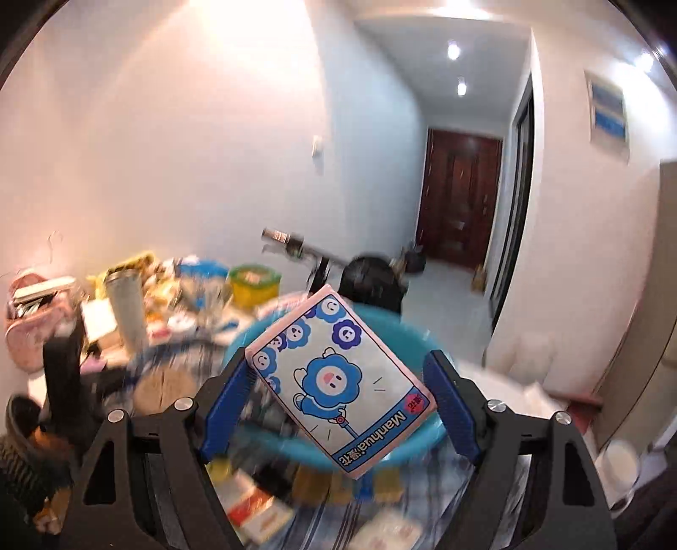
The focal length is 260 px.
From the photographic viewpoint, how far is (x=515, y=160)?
224.3 centimetres

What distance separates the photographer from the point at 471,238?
3594 millimetres

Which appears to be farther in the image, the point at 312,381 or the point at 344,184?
the point at 344,184

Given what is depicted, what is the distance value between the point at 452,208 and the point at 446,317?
209.9cm

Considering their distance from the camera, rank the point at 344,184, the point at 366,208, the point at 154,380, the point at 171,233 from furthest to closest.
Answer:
the point at 366,208 → the point at 344,184 → the point at 171,233 → the point at 154,380

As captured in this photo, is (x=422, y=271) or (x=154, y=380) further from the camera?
(x=422, y=271)

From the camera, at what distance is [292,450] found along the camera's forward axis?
0.711 ft

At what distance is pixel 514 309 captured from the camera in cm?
127.3

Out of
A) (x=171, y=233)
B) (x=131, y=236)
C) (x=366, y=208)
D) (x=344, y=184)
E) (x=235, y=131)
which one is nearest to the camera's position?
(x=131, y=236)

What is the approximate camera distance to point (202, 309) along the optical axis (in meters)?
0.525

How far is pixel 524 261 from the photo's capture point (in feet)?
3.990

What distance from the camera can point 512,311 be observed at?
4.201ft

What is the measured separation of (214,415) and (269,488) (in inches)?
9.47

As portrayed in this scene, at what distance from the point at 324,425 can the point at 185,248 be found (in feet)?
3.159

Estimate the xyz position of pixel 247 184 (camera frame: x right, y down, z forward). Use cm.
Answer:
(-38.8, -42.8, 103.1)

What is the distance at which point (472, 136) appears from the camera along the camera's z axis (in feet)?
10.220

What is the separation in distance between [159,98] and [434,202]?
12.718 ft

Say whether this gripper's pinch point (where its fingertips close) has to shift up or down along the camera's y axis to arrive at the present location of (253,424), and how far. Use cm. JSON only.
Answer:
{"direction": "down", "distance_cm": 10.7}

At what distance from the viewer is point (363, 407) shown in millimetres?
92

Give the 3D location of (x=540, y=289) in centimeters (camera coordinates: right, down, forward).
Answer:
(115.7, 3.9, 115.4)

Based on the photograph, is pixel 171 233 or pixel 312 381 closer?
pixel 312 381

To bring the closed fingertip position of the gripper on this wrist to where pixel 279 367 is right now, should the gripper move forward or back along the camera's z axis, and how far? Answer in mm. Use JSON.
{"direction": "back", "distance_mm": 30}

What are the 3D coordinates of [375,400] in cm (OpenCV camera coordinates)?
(1.5, 4.6, 9.3)

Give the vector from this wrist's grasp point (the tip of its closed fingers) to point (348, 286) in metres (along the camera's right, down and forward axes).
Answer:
(0.036, -0.023, 0.744)

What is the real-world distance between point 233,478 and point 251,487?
0.026 metres

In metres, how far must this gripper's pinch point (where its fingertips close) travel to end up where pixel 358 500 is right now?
0.240

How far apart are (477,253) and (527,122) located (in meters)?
2.241
